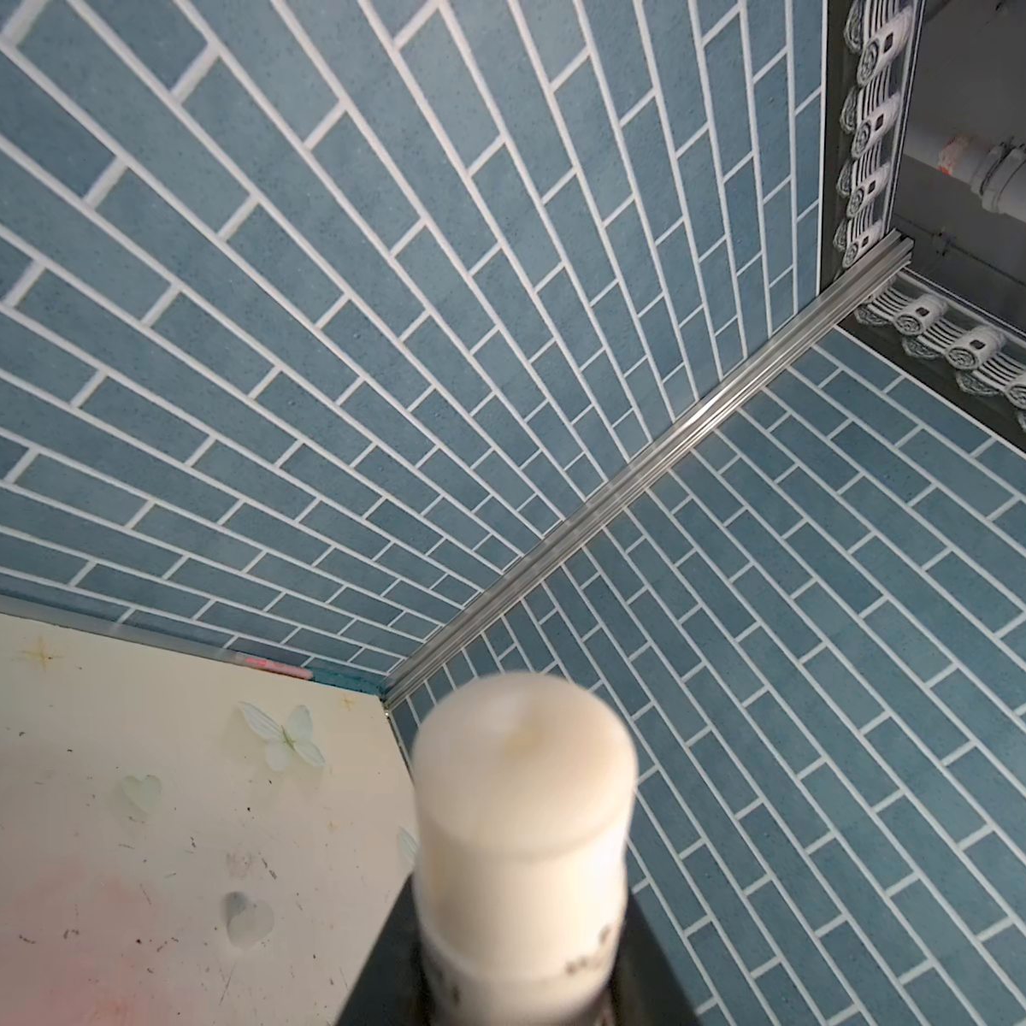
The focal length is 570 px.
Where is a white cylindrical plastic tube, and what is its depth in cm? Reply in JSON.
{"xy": [523, 753], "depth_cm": 5.7}
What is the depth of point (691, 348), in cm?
72.5
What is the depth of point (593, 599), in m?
0.83
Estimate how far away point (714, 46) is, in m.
0.47
